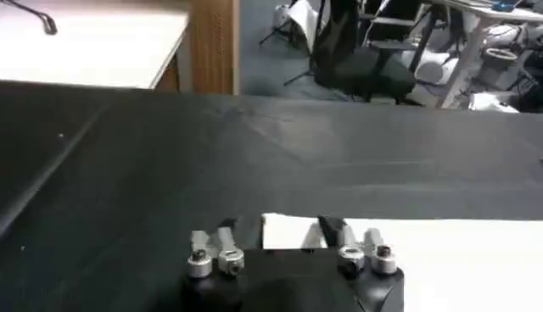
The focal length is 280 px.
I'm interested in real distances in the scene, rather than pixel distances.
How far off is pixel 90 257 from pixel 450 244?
0.273m

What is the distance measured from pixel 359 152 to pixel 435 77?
2585 mm

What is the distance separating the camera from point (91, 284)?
0.597 ft

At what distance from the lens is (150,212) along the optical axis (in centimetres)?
23.1

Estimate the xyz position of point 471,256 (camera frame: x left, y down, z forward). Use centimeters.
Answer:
(-15.6, 7.7, 21.4)

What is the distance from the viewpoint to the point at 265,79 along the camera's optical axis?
247.8 centimetres

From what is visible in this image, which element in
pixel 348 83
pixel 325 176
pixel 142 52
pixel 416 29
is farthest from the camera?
pixel 416 29

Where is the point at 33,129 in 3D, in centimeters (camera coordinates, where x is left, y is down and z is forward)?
(25.3, -2.9, 29.8)

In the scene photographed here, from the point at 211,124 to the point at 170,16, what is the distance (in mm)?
536

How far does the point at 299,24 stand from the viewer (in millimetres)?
2995

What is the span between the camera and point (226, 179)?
0.882 ft

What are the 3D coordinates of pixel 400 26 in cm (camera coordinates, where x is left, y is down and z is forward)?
(-158.8, -157.6, 338.1)

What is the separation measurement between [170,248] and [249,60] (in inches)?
109.14

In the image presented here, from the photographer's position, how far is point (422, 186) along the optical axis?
286 mm

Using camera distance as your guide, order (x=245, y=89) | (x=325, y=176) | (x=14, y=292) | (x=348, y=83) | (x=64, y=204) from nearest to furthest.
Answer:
1. (x=14, y=292)
2. (x=64, y=204)
3. (x=325, y=176)
4. (x=348, y=83)
5. (x=245, y=89)

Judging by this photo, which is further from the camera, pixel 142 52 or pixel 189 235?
pixel 142 52

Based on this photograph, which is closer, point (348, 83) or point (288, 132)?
point (288, 132)

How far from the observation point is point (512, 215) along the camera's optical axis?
0.867 feet

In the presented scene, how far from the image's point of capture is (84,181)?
0.250 metres

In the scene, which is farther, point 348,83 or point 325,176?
point 348,83

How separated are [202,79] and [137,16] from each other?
30.0 cm

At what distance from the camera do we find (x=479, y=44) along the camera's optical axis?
1441 millimetres

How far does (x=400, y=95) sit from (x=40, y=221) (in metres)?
1.571
